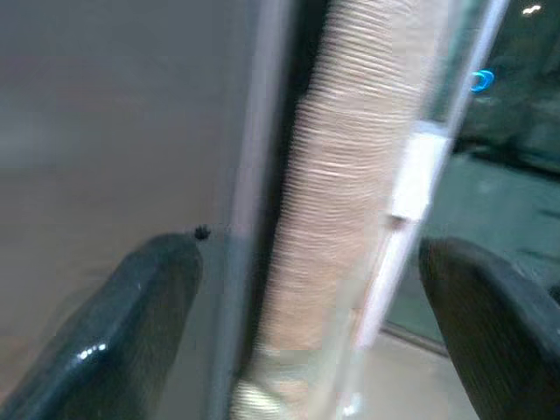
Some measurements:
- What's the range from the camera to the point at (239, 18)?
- Around 3.6 inches
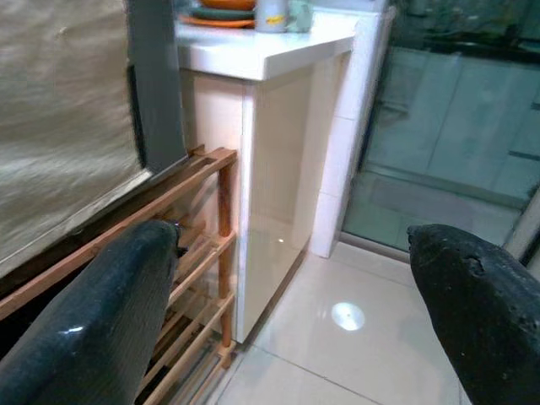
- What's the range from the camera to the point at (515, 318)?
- Around 2.4 inches
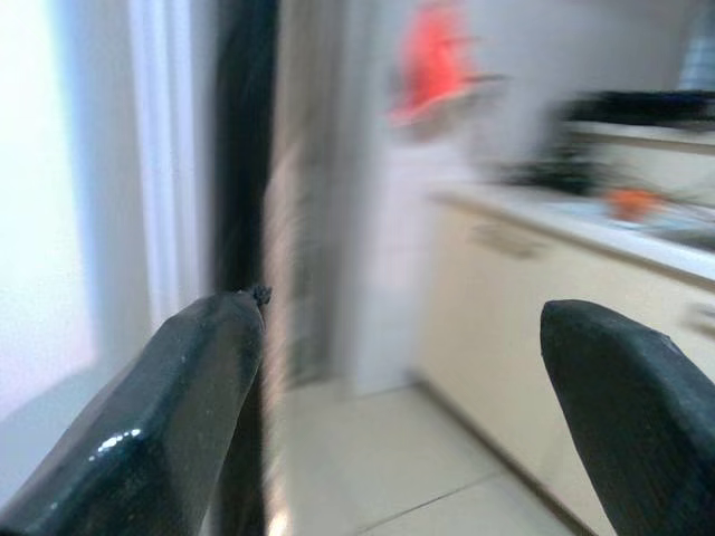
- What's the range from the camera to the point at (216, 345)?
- Around 2.9 inches
